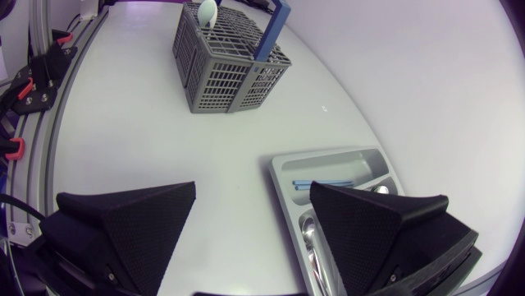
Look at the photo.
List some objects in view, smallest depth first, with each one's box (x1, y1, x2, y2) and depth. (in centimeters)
gray plastic cutlery basket: [172, 2, 291, 113], 24.0 cm
silver metal spoon: [301, 217, 331, 296], 24.9 cm
silver metal spoon: [371, 185, 389, 194], 38.3 cm
gray cutlery tray: [270, 146, 404, 296], 44.8 cm

